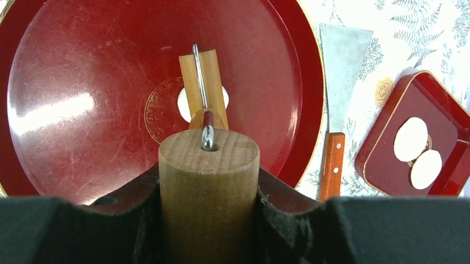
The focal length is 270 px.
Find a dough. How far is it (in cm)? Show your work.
Location: (412, 134)
Edges: (400, 160), (421, 119)
Span in the image = sqrt((421 - 400)**2 + (160 - 119)**2) = 46 px
Physical span ~ 6.6 cm
Distance from the camera = focal length * physical span / span in the image = 270 * 6.6 / 46 = 38.7 cm
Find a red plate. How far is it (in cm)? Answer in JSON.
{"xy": [101, 22], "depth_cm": 21.8}
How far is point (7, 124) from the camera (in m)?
0.21
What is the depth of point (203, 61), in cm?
20.4
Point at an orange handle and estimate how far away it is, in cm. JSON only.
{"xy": [334, 146], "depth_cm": 32.5}
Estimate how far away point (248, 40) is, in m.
0.27
